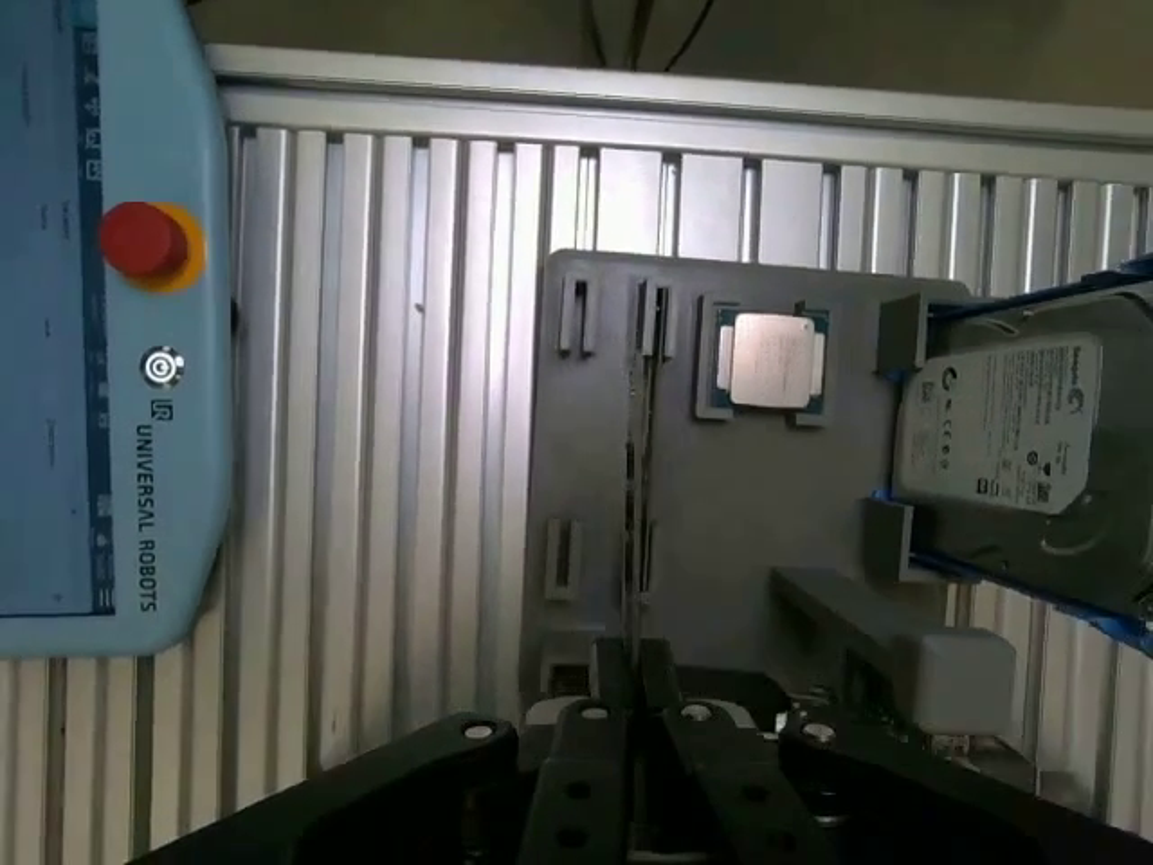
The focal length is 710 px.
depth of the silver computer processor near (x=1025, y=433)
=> Roughly 25.0 cm from the viewpoint.
